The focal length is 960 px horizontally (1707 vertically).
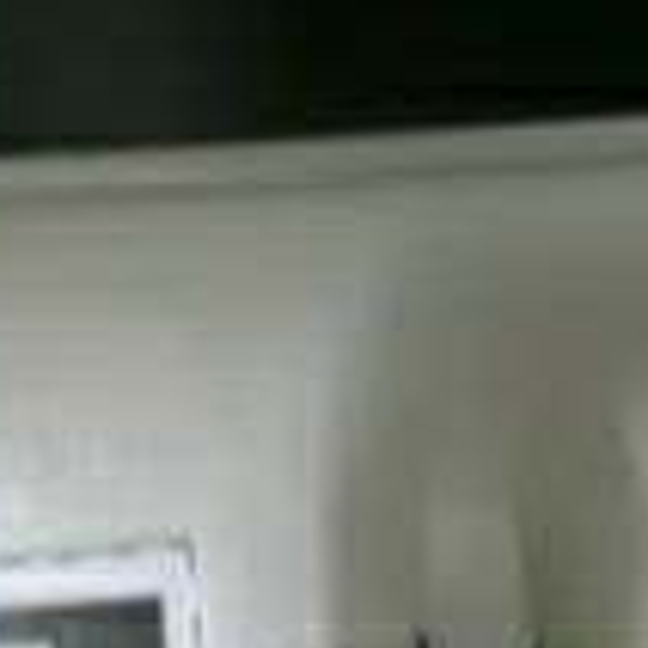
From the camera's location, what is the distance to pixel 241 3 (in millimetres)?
152

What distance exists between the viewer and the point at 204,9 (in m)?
0.153

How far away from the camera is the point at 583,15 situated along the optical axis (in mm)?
150

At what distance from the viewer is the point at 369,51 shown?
153 mm

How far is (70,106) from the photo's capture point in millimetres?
157

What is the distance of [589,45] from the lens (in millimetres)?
151
